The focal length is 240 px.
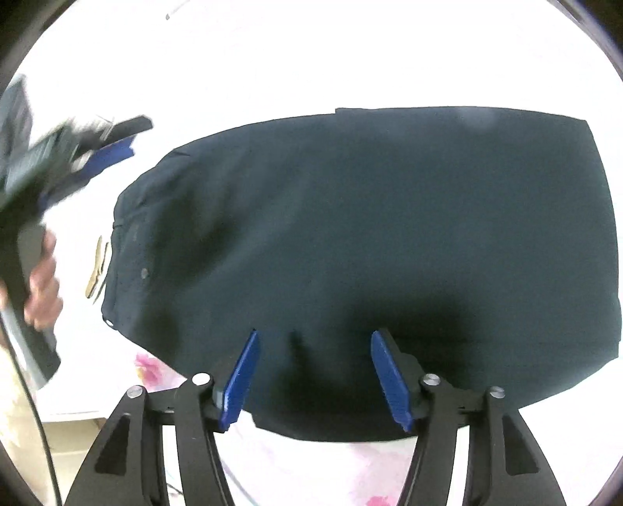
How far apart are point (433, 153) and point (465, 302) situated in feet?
0.353

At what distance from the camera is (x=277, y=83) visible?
0.215m

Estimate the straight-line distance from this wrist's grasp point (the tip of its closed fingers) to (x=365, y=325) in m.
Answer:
0.039

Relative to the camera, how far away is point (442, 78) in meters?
0.153

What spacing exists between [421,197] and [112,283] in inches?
16.78

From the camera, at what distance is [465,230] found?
5.40 inches

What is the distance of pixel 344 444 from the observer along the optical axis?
15.9cm

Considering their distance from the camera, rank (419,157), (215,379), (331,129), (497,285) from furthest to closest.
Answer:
(331,129) > (419,157) > (497,285) > (215,379)

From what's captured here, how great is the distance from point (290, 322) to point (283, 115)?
0.656 ft

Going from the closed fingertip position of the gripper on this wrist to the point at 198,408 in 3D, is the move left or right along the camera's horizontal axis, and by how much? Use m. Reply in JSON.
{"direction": "left", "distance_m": 0.039}

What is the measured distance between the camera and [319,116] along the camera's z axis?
0.613ft

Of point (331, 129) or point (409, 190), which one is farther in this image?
point (331, 129)

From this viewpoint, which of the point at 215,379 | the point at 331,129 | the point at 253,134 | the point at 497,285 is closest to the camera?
the point at 215,379

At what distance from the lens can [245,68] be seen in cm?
24.0

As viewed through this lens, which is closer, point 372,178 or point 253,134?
point 372,178

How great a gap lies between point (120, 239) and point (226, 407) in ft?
1.176

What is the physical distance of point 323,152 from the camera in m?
0.178

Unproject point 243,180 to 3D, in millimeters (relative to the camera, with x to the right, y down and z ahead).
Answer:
(-67, -80, 205)

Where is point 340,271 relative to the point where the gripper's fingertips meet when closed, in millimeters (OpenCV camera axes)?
(15, -34, 33)

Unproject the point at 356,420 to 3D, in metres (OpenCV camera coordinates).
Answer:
(0.029, 0.112, 0.149)

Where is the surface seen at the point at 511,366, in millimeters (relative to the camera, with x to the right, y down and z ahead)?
(131, 67, 113)

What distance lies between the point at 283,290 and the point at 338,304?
1.70 inches

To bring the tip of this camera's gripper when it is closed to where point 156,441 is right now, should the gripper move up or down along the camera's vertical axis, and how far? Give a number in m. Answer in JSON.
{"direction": "down", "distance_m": 0.023}

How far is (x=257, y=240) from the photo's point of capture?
0.622 feet

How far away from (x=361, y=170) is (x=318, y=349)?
0.435 feet

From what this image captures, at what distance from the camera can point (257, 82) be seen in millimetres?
226

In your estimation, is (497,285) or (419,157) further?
(419,157)
